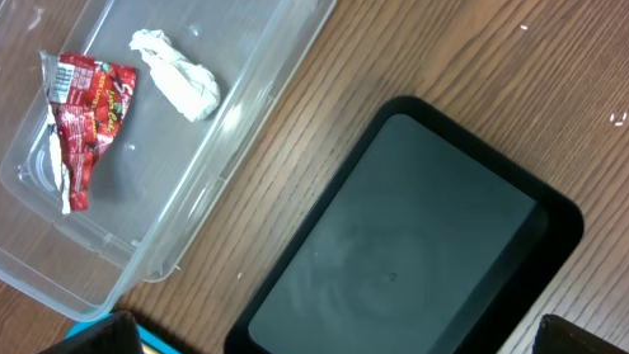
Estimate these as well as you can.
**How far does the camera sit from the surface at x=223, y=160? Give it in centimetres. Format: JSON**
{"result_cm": 36.7}

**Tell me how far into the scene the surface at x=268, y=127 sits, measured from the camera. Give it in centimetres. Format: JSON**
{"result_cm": 37.2}

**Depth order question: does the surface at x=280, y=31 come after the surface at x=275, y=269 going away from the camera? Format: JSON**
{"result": false}

